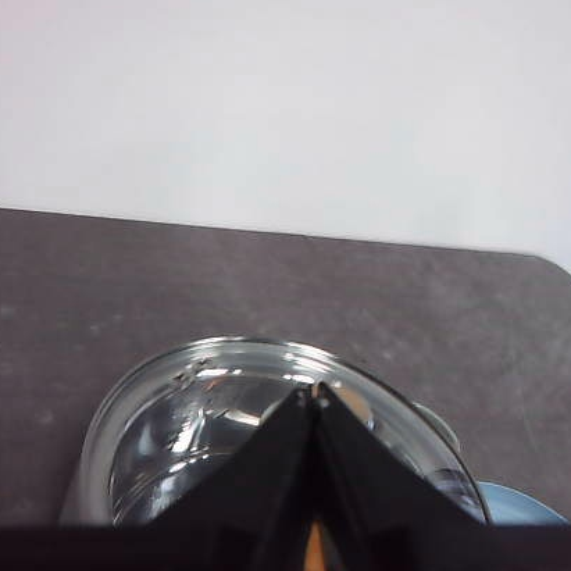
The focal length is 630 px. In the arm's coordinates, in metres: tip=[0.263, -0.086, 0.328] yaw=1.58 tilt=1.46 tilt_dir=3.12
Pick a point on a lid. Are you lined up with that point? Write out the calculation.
Lid: at (206, 421)
Where the gripper would land, going straight down: below the image
Offset right in the image ≈ -0.008 m
Offset up in the image ≈ 0.208 m
Image right, in the arm's axes = (cos(yaw), sin(yaw)) = (cos(1.58), sin(1.58)) = (-0.009, 1.000)
Image up, in the arm's axes = (-sin(yaw), cos(yaw)) = (-1.000, -0.009)
Move = offset right × image right + offset up × image up = -0.008 × (-0.009, 1.000) + 0.208 × (-1.000, -0.009) = (-0.208, -0.010) m
Goal = tip + move = (0.263, -0.086) + (-0.208, -0.010) = (0.055, -0.096) m
Distance to move = √((-0.208)² + (-0.010)²) = 0.208 m
Lined up (within 0.02 m)? 0.208 ≥ 0.02, so no
